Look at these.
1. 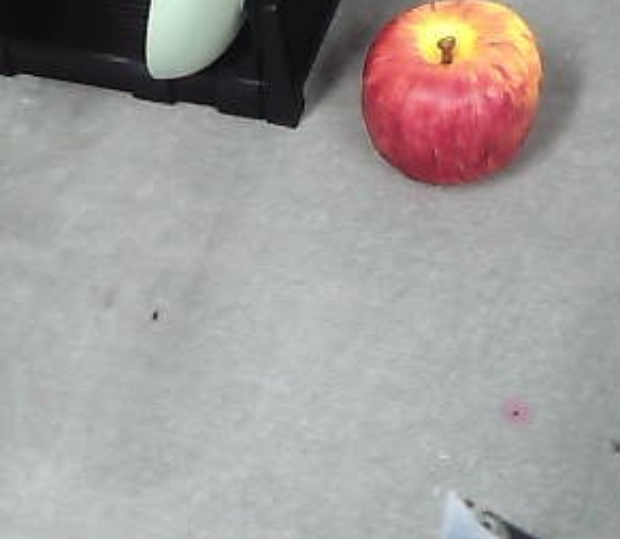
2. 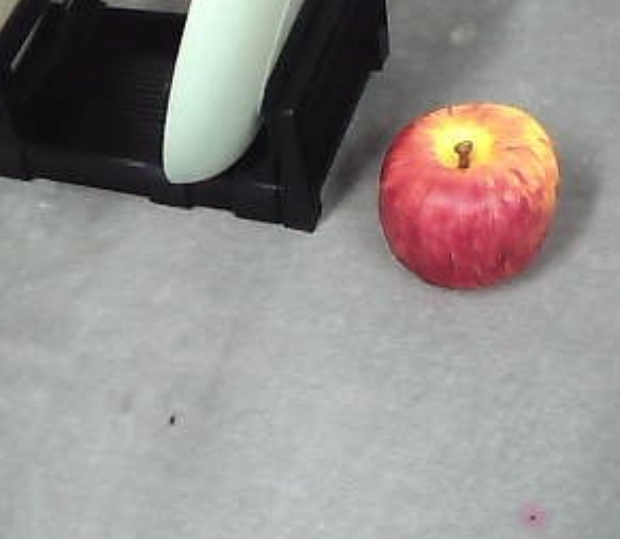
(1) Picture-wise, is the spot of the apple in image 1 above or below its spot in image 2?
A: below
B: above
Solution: B
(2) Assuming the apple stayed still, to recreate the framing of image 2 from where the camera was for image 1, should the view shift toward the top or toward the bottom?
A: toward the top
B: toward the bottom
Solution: A
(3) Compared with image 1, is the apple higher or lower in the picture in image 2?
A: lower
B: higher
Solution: A
